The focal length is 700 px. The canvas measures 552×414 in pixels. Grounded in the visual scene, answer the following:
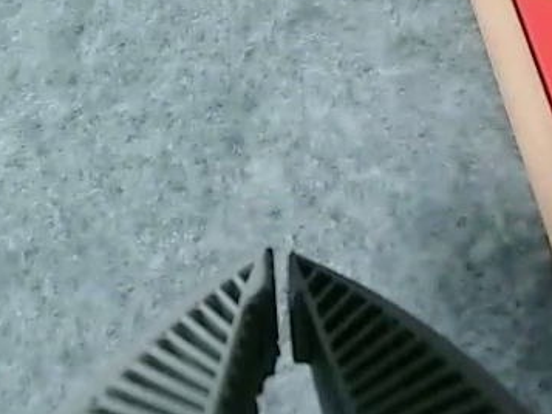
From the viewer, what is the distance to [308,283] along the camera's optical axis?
0.391 feet

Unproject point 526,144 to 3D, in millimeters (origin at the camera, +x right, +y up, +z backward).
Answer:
(60, 15, -163)

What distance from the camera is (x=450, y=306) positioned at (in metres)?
0.16

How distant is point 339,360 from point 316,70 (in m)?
0.12

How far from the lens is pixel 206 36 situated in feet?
0.71

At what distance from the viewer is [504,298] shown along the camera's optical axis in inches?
6.25

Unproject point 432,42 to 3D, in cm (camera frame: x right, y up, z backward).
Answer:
(4.2, 4.5, -18.4)

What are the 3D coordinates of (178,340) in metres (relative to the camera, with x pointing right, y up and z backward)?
(-0.014, -0.019, -0.102)

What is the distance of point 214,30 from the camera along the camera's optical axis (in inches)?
8.55

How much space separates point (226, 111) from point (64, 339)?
0.08 metres

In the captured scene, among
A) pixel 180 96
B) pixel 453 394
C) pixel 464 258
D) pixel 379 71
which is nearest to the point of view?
pixel 453 394

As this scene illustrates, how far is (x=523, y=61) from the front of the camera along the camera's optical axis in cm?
16.7

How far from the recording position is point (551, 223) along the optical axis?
15.5 centimetres

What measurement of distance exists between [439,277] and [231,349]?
0.08 m

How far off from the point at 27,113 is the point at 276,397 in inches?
5.10

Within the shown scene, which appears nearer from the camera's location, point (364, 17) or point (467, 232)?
point (467, 232)

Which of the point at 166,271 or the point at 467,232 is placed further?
the point at 166,271

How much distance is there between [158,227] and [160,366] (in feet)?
0.36

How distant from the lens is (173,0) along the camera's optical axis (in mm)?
227

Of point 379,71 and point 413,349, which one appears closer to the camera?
point 413,349

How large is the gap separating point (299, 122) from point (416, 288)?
5.8 centimetres

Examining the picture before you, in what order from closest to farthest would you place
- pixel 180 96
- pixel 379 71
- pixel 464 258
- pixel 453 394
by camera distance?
pixel 453 394 → pixel 464 258 → pixel 379 71 → pixel 180 96

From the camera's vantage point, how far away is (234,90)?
20.8 cm
